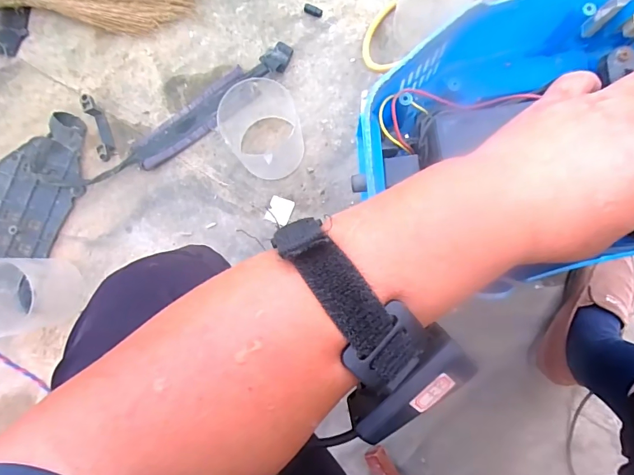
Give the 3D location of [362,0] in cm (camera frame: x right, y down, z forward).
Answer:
(8.3, -43.3, 72.1)

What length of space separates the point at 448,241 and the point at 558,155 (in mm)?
74

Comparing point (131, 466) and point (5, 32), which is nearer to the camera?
point (131, 466)

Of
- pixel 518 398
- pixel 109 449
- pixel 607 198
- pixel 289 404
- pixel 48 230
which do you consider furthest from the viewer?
pixel 48 230

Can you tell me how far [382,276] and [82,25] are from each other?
816 millimetres

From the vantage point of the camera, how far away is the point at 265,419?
151 millimetres

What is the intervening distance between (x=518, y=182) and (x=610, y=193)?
4.2 cm

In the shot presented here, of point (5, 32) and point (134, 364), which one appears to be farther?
point (5, 32)

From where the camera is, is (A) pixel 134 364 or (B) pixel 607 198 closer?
(A) pixel 134 364

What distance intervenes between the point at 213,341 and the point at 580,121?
0.670ft

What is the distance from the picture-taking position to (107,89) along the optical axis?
0.721 m

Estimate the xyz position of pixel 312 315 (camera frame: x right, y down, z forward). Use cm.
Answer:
(-0.2, 3.2, 16.1)

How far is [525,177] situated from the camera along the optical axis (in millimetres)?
186

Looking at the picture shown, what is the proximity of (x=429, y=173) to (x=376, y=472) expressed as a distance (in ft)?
1.974

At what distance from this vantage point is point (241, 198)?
0.706 meters

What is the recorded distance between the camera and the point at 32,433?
0.452 feet

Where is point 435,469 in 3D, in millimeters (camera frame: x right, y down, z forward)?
(195, 381, 647)

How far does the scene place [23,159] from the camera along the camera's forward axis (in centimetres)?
70.4

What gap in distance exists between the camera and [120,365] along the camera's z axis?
0.154 metres

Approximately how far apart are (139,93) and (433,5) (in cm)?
52.2

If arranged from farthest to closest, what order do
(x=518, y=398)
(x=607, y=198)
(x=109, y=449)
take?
(x=518, y=398) > (x=607, y=198) > (x=109, y=449)

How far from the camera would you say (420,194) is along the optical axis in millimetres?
183

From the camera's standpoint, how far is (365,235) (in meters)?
0.174
